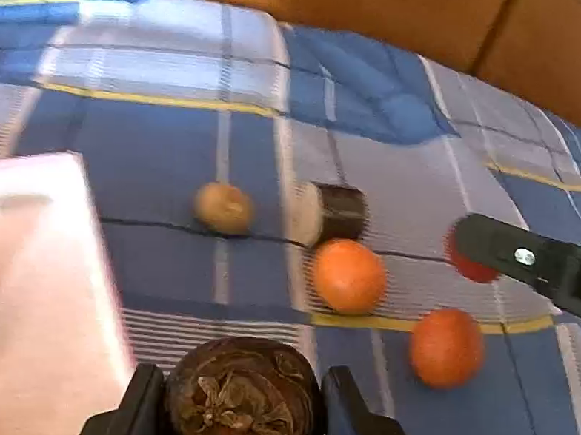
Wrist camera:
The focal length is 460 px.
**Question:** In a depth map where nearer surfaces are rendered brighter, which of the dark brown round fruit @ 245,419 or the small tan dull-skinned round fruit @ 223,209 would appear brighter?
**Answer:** The dark brown round fruit.

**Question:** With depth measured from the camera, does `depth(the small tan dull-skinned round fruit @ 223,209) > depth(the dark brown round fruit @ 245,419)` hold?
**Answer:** Yes.

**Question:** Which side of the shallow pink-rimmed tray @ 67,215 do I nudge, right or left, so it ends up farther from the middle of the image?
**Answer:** Right.

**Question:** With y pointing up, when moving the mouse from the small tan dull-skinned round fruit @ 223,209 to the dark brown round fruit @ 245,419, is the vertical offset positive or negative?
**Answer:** Negative.

